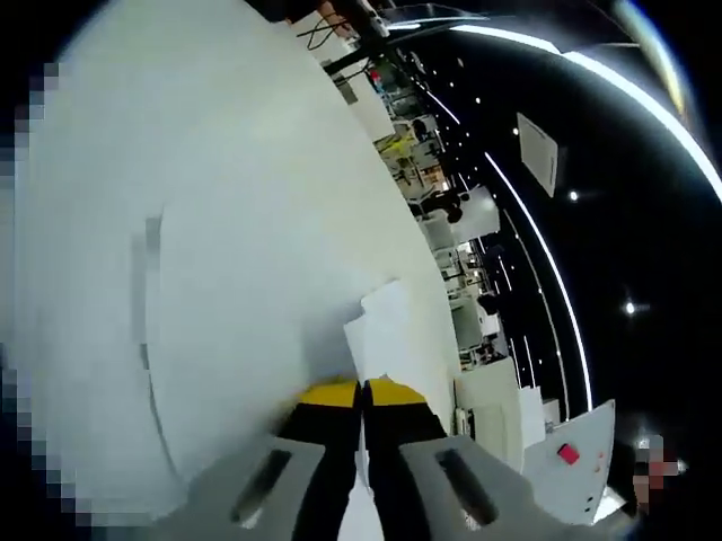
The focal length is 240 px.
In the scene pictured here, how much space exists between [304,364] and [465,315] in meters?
2.301

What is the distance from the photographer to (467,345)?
2006 mm

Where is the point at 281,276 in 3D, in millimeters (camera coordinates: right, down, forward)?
(-35, 1, 99)

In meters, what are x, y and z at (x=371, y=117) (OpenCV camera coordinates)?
(0.070, -1.176, 1.516)

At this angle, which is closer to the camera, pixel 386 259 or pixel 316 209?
pixel 316 209

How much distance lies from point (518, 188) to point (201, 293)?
5204 millimetres

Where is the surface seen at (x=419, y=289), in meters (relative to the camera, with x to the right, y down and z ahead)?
(0.090, 0.025, 0.371)

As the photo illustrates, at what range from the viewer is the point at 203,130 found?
7.1cm

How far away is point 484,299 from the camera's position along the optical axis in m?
2.332

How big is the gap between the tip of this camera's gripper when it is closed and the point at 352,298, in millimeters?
51

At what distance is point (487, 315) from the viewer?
7.356ft

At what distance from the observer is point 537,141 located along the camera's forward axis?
207.0cm

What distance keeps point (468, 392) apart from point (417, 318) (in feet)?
1.098

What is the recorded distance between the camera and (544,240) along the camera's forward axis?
3.346 metres

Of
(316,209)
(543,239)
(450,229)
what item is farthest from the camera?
(543,239)

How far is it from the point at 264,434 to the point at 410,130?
103.46 inches

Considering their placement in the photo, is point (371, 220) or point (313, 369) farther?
point (371, 220)

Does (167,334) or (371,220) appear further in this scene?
(371,220)

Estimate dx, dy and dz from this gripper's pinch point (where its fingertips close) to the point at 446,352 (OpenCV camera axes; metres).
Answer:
(0.171, 0.117, 0.348)

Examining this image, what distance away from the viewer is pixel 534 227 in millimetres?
3538

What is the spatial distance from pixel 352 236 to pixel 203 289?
0.444ft

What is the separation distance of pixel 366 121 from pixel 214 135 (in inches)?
72.09

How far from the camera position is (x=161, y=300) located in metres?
0.048

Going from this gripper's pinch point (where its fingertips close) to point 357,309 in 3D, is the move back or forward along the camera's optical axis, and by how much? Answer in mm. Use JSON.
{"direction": "forward", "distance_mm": 28}

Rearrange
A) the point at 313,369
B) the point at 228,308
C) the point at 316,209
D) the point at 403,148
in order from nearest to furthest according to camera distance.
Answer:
1. the point at 228,308
2. the point at 313,369
3. the point at 316,209
4. the point at 403,148

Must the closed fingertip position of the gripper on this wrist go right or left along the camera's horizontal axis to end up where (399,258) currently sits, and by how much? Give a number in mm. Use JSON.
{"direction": "right", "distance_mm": 38}

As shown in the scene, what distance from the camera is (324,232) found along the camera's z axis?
0.478 feet
